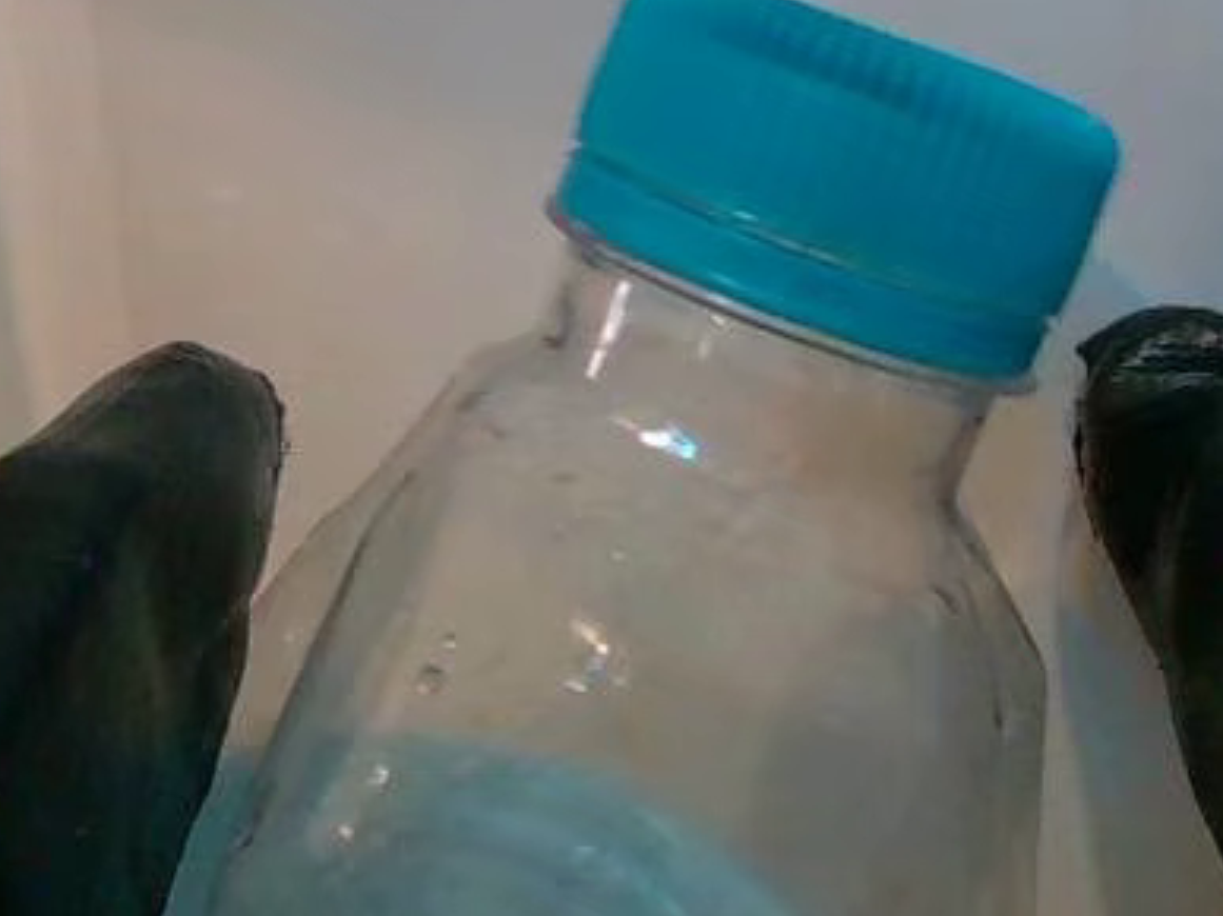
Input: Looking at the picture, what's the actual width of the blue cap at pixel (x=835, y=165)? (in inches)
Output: I'd say 0.7 in.
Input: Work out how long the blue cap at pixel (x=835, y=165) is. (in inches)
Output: It measures roughly 1.3 in.
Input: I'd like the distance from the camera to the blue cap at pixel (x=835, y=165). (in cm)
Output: The camera is 7.4 cm from the blue cap at pixel (x=835, y=165).
